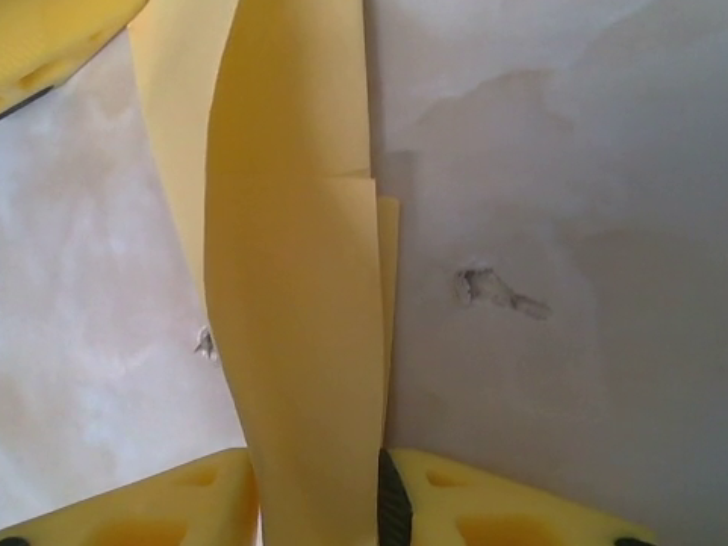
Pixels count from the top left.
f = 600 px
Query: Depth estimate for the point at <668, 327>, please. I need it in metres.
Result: 0.079 metres
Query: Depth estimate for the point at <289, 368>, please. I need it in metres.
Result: 0.097 metres
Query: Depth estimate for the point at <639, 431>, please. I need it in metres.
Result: 0.082 metres
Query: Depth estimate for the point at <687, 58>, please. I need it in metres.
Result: 0.074 metres
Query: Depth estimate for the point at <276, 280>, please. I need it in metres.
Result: 0.095 metres
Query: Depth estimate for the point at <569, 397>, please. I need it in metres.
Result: 0.086 metres
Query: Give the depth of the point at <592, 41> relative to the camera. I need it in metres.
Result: 0.078 metres
